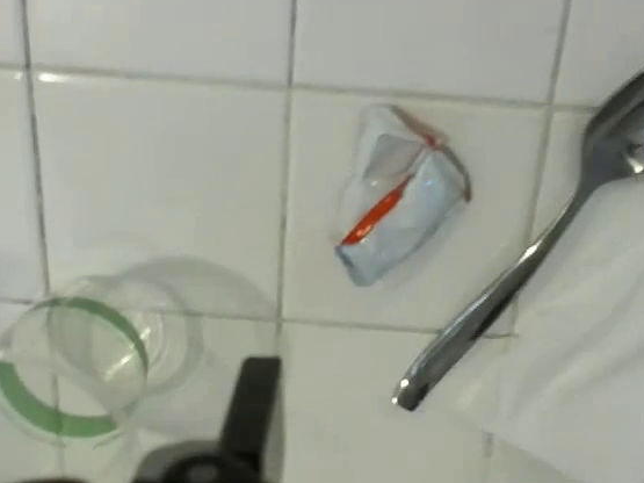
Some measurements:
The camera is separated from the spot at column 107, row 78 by 37 centimeters.
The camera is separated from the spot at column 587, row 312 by 39 centimeters.
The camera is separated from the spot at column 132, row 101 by 37 centimeters.
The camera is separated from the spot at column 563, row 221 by 37 centimeters.
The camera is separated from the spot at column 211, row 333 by 41 centimeters.
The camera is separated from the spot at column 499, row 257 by 39 centimeters.
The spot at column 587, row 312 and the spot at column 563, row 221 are 5 centimeters apart.
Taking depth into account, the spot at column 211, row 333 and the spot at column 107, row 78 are 13 centimeters apart.
